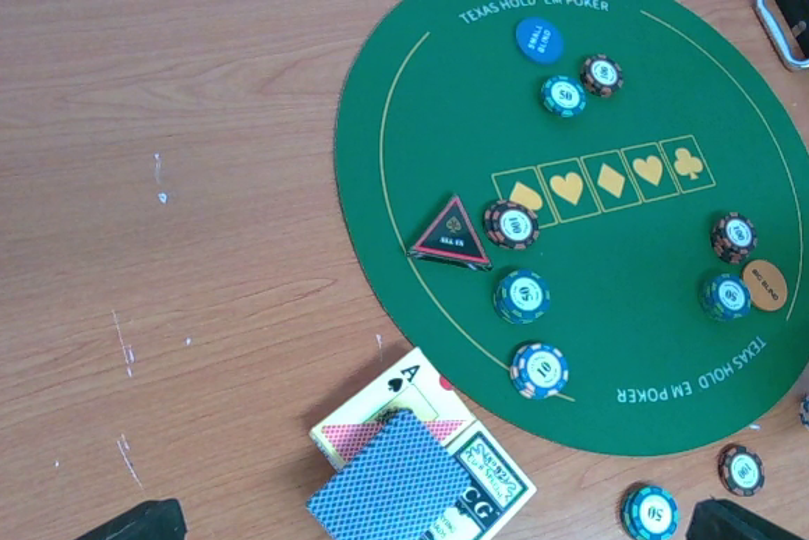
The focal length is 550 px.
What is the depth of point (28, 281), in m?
0.349
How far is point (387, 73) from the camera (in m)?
0.456
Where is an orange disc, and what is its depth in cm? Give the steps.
Position in the image: (763, 285)
Endpoints: (755, 260), (776, 310)
Span in the image = √((776 − 755)² + (310 − 260)²) = 54 px
Real span ≈ 5.0 cm
Depth = focal length × real span ÷ span in the image = 550 × 5.0 ÷ 54 = 50.9 cm
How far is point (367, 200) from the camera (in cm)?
42.2
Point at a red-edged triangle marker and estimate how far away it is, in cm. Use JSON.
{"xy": [451, 233], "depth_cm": 42.1}
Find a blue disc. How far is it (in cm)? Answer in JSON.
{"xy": [540, 41], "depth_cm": 50.1}
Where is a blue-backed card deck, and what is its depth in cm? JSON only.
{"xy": [389, 490], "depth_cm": 33.7}
